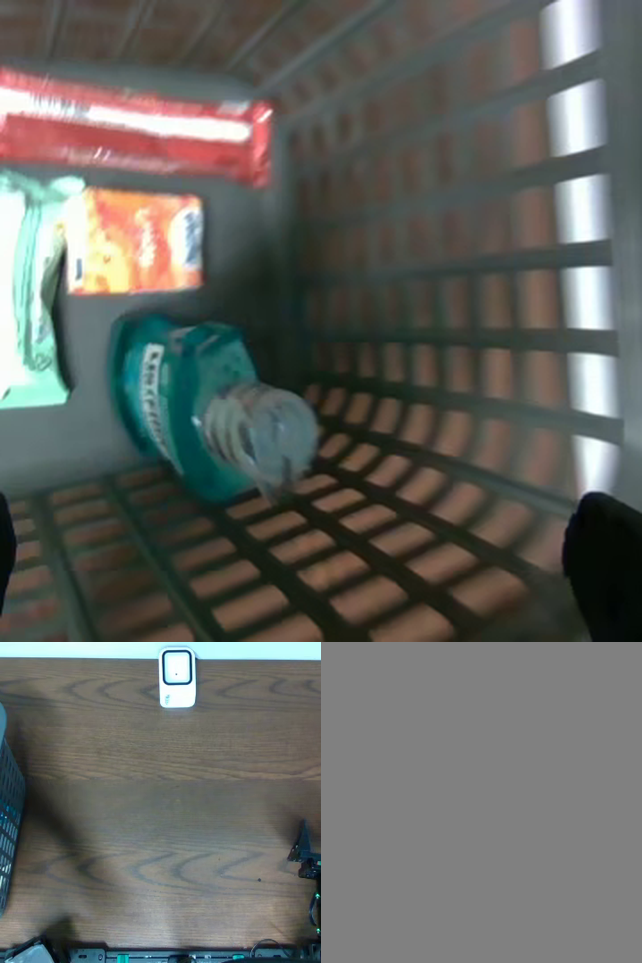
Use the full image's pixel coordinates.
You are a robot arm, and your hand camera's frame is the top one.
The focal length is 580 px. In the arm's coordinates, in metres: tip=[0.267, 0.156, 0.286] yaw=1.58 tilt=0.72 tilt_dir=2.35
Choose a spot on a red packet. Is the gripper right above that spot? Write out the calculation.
Red packet: at (113, 122)
Spot straight below the gripper: (33, 392)
Gap right in the image ≈ 0.038 m
Gap up in the image ≈ 0.151 m
Image right, in the arm's axes = (cos(yaw), sin(yaw)) = (cos(1.58), sin(1.58)) = (-0.009, 1.000)
Image up, in the arm's axes = (-sin(yaw), cos(yaw)) = (-1.000, -0.009)
Move = gap right × image right + gap up × image up = 0.038 × (-0.009, 1.000) + 0.151 × (-1.000, -0.009) = (-0.151, 0.037) m
Target = tip + move = (0.267, 0.156) + (-0.151, 0.037) = (0.116, 0.193) m
Length of the move = √((-0.151)² + 0.037²) = 0.155 m
Lined up (within 0.02 m)? 0.155 ≥ 0.02, so no
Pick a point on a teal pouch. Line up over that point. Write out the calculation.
Teal pouch: at (195, 402)
Spot straight below the gripper: (33, 392)
Gap right in the image ≈ 0.044 m
Gap up in the image ≈ 0.005 m
Image right, in the arm's axes = (cos(yaw), sin(yaw)) = (cos(1.58), sin(1.58)) = (-0.009, 1.000)
Image up, in the arm's axes = (-sin(yaw), cos(yaw)) = (-1.000, -0.009)
Move = gap right × image right + gap up × image up = 0.044 × (-0.009, 1.000) + 0.005 × (-1.000, -0.009) = (-0.005, 0.044) m
Target = tip + move = (0.267, 0.156) + (-0.005, 0.044) = (0.262, 0.200) m
Length of the move = √((-0.005)² + 0.044²) = 0.044 m
Lined up before moving (within 0.02 m)? 0.044 ≥ 0.02, so no
